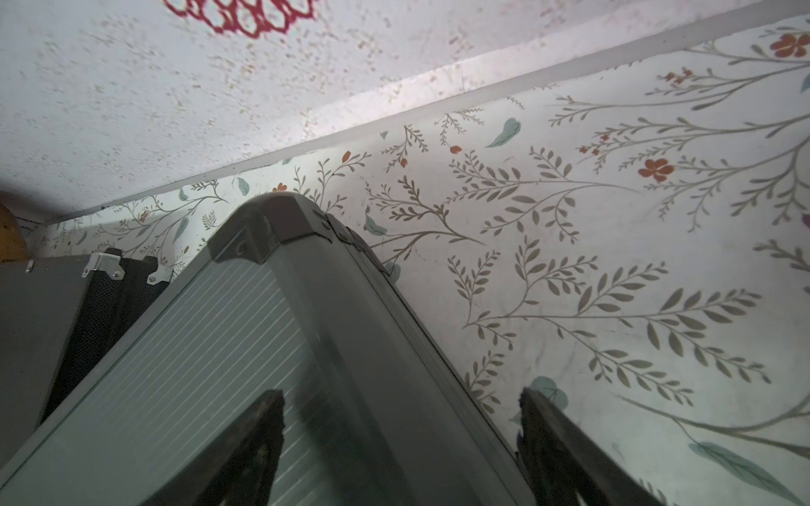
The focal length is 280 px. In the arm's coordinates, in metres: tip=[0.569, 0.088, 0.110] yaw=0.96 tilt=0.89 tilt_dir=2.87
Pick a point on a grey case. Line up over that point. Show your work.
Grey case: pixel (285, 313)
Spot straight below the gripper: (403, 409)
Error right in the image ≈ -0.051 m
Error up in the image ≈ 0.031 m
Image right, in the arm's axes = (cos(yaw), sin(yaw)) = (cos(0.96), sin(0.96)) = (0.574, 0.819)
Image up, in the arm's axes = (-sin(yaw), cos(yaw)) = (-0.819, 0.574)
Move = error right × image right + error up × image up = -0.051 × (0.574, 0.819) + 0.031 × (-0.819, 0.574) = (-0.055, -0.024) m
Goal = tip + move = (0.569, 0.088) + (-0.055, -0.024) = (0.514, 0.064) m
Length of the move = √((-0.055)² + (-0.024)²) = 0.060 m
Lined up before the move (within 0.02 m)? 0.060 ≥ 0.02, so no
